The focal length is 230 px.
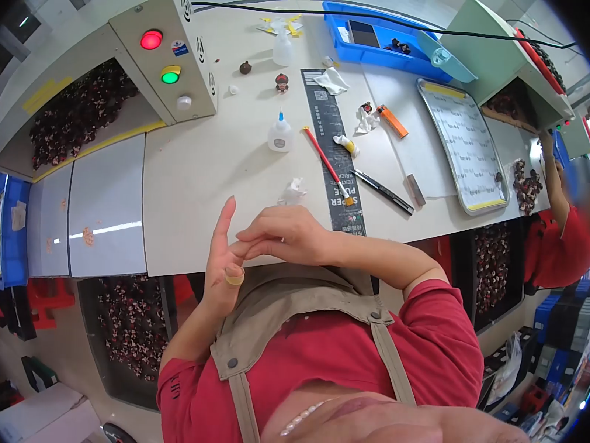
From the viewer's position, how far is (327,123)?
0.41 metres

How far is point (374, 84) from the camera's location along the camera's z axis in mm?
433

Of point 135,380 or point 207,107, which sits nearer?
point 207,107

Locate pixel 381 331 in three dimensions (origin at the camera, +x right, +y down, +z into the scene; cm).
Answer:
(10.4, 12.8, 23.2)

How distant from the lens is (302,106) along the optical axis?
0.41m

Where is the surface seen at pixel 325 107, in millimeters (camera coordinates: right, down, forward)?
(64, -230, 414)

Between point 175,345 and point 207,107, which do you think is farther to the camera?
point 207,107

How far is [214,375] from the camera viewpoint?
0.21 metres

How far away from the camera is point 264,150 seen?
39.3cm

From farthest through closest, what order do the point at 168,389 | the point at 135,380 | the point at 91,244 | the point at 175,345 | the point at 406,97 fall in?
the point at 135,380
the point at 406,97
the point at 91,244
the point at 175,345
the point at 168,389

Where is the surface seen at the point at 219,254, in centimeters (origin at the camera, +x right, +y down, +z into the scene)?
(-8.4, 3.6, 24.4)

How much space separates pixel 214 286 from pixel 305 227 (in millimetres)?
125

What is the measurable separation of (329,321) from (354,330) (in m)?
0.04

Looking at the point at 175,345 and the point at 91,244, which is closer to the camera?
the point at 175,345

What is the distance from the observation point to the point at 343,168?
39.8cm

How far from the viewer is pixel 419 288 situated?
0.29 m

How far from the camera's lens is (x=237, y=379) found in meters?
0.20

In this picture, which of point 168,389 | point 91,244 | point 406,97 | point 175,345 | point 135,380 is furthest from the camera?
point 135,380

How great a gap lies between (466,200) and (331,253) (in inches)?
15.00

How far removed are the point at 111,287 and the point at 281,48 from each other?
2.893ft

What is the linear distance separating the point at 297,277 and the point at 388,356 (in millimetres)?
305

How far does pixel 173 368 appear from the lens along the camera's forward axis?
0.26 metres

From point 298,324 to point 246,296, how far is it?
0.20 m
